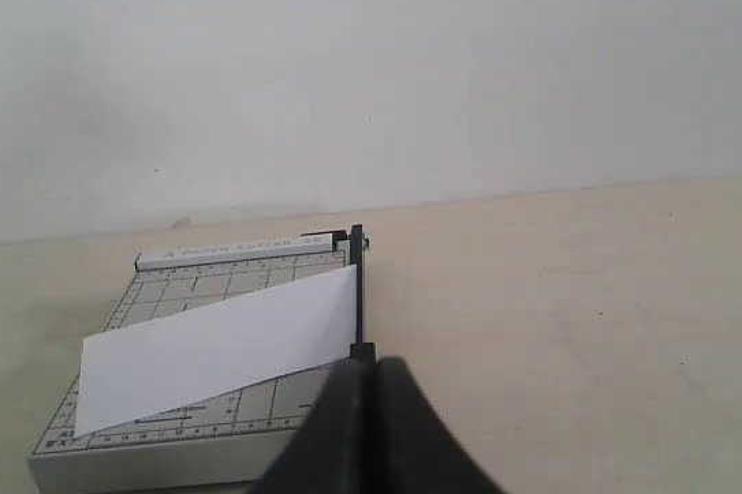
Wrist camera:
Q1. Relative to the claw's center line in the wrist camera, how far up or down is the grey gridded board at [226, 438]? Answer in cm.
A1. Down 16.2 centimeters

Q2. The paper at [144, 370] sits on which side of the fingers, left or right?
A2. Left

Q3. Is the gripper going to be short of the grey gridded board at [226, 438] even after moving 9.5 centimeters in the direction it points? Yes or no?
A3. Yes

Q4. Tool tip moves 10 centimeters along its heading. Still short of the paper at [144, 370] afterwards? Yes or no?
A4. Yes

Q5. Is the grey gridded board at [226, 438] rightward of where the gripper currently is? Yes or no?
A5. No

